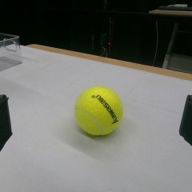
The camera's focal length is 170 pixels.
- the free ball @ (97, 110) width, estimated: 2.4 inches
